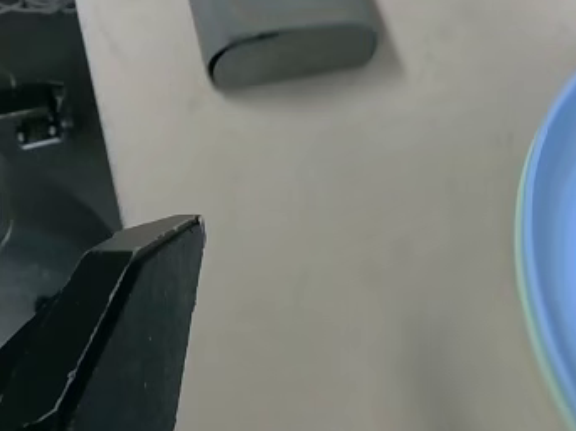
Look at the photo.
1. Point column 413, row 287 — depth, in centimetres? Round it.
Its depth is about 21 cm.
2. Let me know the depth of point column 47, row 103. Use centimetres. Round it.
Approximately 101 cm.
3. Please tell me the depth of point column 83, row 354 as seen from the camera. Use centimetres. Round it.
It's about 7 cm away.
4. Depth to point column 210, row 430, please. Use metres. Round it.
Maybe 0.19 m.
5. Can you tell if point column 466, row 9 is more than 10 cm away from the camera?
yes
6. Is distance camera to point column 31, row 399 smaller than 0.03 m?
no
